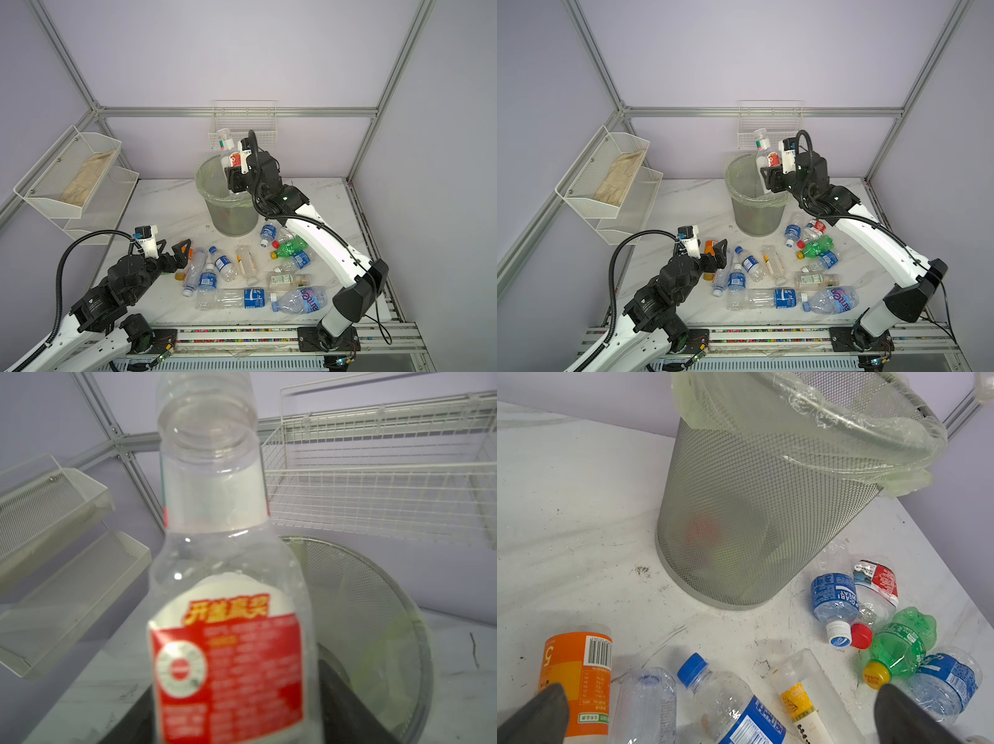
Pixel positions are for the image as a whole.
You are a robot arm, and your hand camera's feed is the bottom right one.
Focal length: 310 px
In my own camera frame, to point at the blue-label bottle located at (745, 727) I have to go down.
The image puts the blue-label bottle located at (745, 727) at a depth of 28.2 cm.
To line the gripper up with the blue-label bottle located at (745, 727), it needs to move 1.8 cm right.
The lateral move that lines the hand up with the orange-label bottle located at (578, 685) is 12.0 cm left.
Depth-wise, along the approach, the orange-label bottle located at (578, 685) lies in front of the fingers by 10.8 cm.
